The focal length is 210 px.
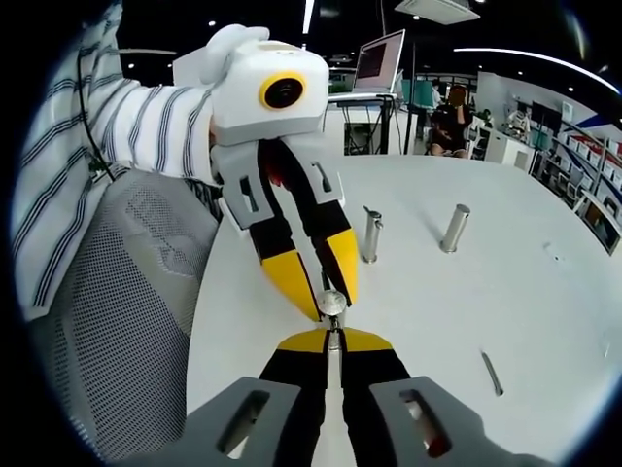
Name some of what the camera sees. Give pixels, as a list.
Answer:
- cotter pin [333,341]

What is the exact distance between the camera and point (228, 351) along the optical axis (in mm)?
153

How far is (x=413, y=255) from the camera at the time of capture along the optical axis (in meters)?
0.239

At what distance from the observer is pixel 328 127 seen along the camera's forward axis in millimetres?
1732

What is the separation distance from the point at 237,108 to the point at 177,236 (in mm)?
219

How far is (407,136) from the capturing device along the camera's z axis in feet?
5.466

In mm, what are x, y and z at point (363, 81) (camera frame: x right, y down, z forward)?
(150, -600, 612)

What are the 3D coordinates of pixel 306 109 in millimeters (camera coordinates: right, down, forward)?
(-12, -82, 113)

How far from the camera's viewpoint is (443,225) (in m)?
0.283

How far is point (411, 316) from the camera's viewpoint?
17.6 cm

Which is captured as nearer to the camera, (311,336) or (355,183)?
(311,336)

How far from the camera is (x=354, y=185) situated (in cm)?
38.5

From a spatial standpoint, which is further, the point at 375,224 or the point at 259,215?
the point at 375,224

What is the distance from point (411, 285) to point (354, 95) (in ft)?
1.689

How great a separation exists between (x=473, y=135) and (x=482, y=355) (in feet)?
12.150

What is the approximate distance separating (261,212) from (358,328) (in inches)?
5.11

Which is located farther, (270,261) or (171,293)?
(171,293)

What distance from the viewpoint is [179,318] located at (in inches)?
7.40
